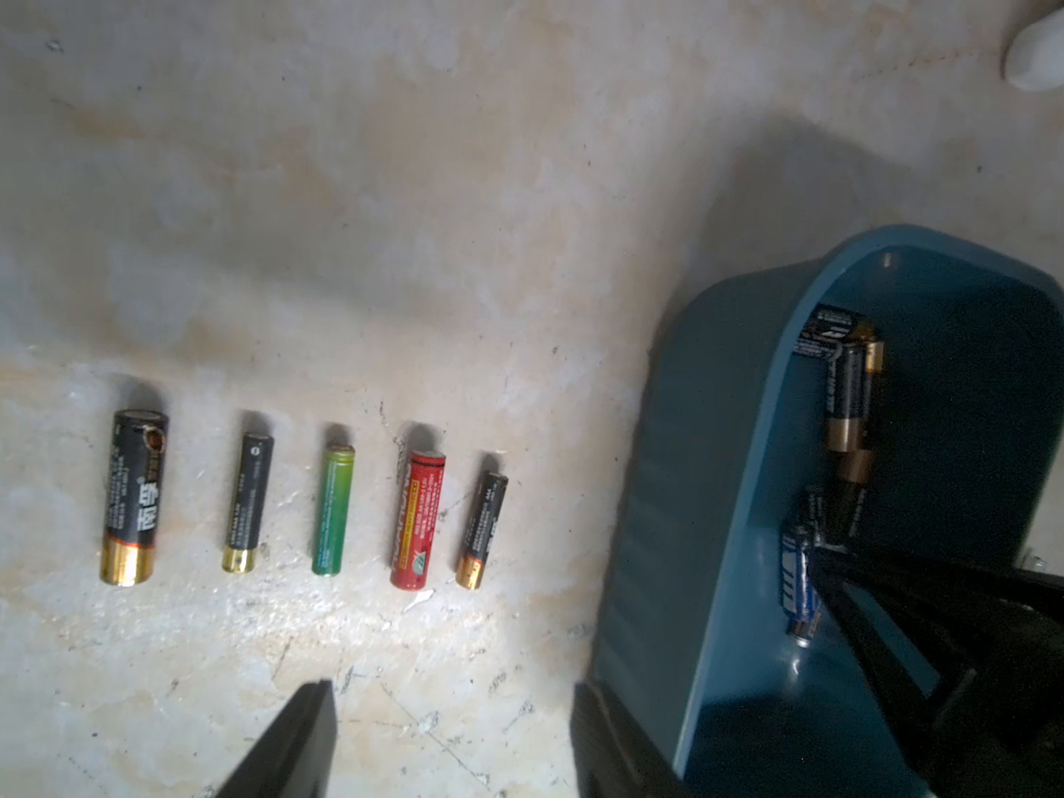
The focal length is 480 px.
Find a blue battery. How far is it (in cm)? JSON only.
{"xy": [796, 540], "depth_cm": 24.2}
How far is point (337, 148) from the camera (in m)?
0.151
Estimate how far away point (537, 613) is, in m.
0.209
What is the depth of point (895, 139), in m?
0.222
